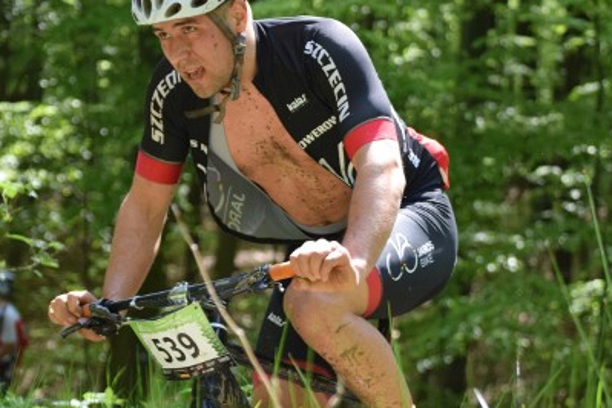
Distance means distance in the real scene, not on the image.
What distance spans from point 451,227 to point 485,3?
13470 mm

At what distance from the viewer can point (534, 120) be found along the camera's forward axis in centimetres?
2020

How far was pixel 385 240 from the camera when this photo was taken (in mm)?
6712

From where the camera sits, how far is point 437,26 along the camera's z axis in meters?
26.6

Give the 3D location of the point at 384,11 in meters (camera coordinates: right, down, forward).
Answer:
(0.58, -1.42, 17.73)

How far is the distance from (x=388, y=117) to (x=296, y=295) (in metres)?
0.83

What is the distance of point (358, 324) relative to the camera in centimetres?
683

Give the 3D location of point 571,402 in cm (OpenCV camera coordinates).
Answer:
(69, 52, 627)

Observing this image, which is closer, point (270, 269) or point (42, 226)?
point (270, 269)

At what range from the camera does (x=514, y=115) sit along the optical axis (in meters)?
20.4

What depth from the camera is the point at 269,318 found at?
8.06 metres

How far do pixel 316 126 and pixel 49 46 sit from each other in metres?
14.0

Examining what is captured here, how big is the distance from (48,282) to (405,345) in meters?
22.1

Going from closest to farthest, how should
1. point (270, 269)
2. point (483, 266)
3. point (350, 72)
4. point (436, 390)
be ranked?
1. point (270, 269)
2. point (350, 72)
3. point (483, 266)
4. point (436, 390)

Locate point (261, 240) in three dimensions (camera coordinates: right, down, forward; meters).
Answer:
(-0.16, 0.13, 8.42)

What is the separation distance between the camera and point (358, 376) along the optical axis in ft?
22.6

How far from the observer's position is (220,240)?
29.3 meters

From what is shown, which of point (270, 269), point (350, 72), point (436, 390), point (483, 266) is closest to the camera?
point (270, 269)

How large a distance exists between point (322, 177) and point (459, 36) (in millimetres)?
23233

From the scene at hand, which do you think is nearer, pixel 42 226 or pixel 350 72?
pixel 350 72

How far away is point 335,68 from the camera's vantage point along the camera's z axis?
7.54 meters

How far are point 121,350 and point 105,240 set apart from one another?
978 millimetres

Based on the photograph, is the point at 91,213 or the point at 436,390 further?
the point at 436,390
